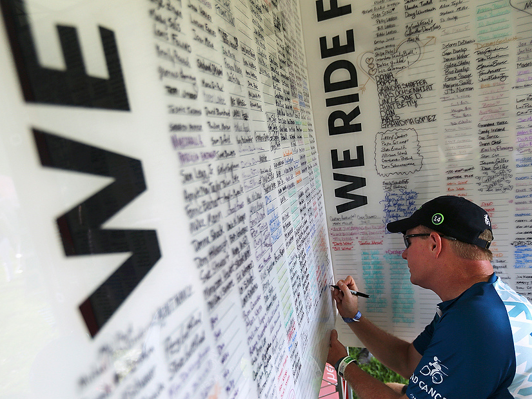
Physically, the black baseball cap is about 24.5 cm in length.
The depth of the sunglasses is 99.6 cm.
The camera is separated from the black baseball cap by 94.7 cm.
